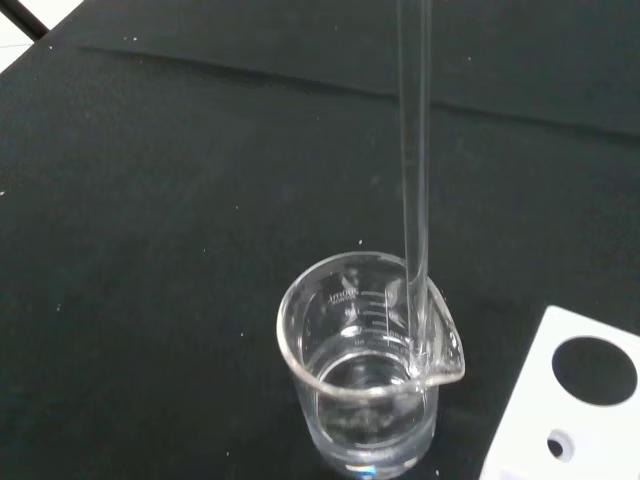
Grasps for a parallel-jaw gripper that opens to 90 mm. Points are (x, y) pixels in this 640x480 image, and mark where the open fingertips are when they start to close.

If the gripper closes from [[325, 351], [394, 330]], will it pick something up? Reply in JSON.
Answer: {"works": false, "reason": "too_narrow"}

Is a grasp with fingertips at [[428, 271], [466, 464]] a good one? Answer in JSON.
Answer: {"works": true}

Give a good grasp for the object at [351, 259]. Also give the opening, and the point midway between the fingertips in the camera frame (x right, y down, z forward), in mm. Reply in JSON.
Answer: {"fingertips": [[263, 363], [476, 346]], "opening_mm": 90, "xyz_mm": [19, 48, 259]}

